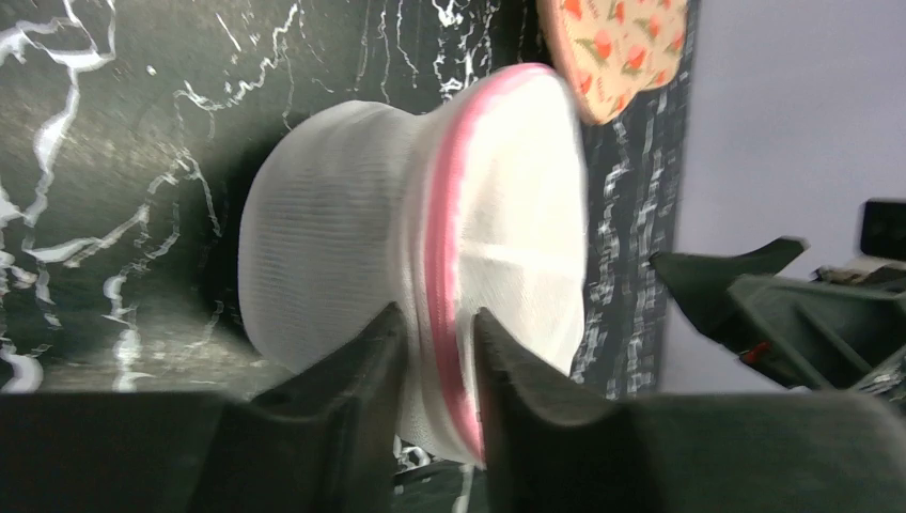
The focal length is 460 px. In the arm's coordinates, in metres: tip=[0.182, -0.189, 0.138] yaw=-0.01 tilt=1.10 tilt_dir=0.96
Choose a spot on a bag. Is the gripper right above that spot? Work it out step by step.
Bag: at (342, 246)
Spot straight below the gripper: (437, 315)
Gap right in the image ≈ -0.014 m
Gap up in the image ≈ 0.023 m
Image right, in the arm's axes = (cos(yaw), sin(yaw)) = (cos(-0.01), sin(-0.01)) = (1.000, -0.010)
Image up, in the arm's axes = (-sin(yaw), cos(yaw)) = (0.010, 1.000)
Move = gap right × image right + gap up × image up = -0.014 × (1.000, -0.010) + 0.023 × (0.010, 1.000) = (-0.014, 0.023) m
Target = tip + move = (0.182, -0.189) + (-0.014, 0.023) = (0.168, -0.166) m
Distance to move = √((-0.014)² + 0.023²) = 0.027 m
Lined up (within 0.02 m)? 0.027 ≥ 0.02, so no
